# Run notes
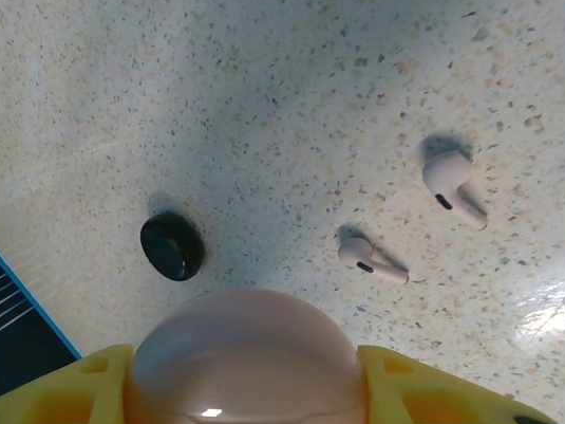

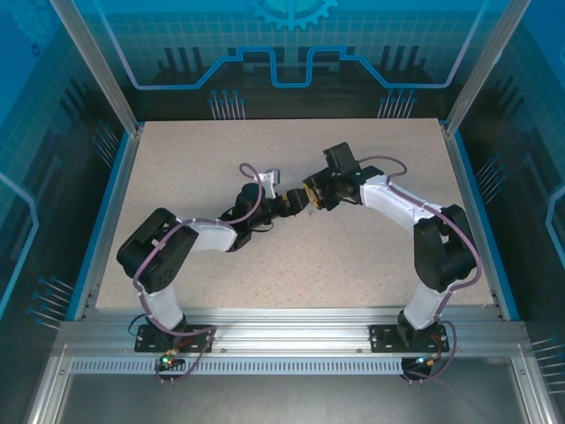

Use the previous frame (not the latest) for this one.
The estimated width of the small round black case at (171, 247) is 4.8 cm.
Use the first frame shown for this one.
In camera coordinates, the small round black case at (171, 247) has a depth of 26.9 cm.
